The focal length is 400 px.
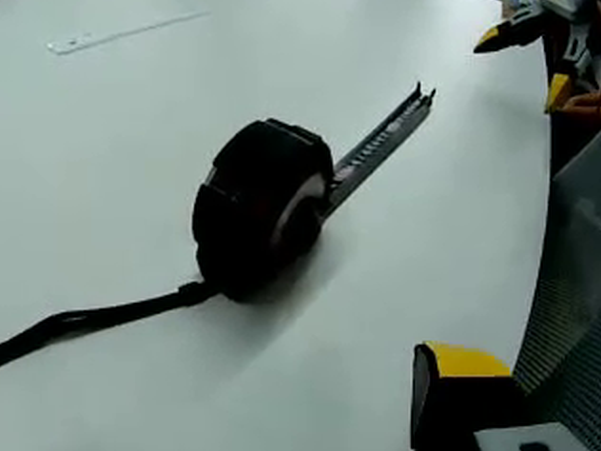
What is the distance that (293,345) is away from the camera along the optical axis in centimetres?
21.1

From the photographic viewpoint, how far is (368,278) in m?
0.258

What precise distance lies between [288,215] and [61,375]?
5.46 inches

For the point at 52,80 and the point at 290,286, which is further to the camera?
the point at 52,80

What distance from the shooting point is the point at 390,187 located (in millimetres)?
331

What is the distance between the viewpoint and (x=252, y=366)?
0.648 ft

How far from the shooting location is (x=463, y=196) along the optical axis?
1.114 ft

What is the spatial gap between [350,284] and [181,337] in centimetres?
10.7

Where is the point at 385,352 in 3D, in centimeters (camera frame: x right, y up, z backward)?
(5.0, -7.2, -21.9)

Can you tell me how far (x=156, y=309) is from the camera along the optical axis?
205 millimetres

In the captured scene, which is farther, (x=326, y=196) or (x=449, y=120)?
(x=449, y=120)

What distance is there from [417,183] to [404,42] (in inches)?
16.53

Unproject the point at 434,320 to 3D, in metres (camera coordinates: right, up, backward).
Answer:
(0.088, -0.061, -0.244)

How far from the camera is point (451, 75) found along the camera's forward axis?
0.558m

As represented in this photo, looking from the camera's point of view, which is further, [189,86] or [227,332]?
[189,86]

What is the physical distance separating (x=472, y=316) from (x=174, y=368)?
0.622 feet

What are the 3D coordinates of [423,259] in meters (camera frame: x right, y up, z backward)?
(0.089, -0.026, -0.280)

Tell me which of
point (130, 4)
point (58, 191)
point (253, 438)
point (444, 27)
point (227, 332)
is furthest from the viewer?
point (444, 27)

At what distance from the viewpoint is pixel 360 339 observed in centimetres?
22.2

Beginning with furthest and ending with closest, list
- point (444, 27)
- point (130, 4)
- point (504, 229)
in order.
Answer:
point (444, 27)
point (130, 4)
point (504, 229)

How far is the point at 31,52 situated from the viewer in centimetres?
42.8

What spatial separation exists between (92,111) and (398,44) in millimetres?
513

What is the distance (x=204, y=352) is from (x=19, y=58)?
0.487 meters
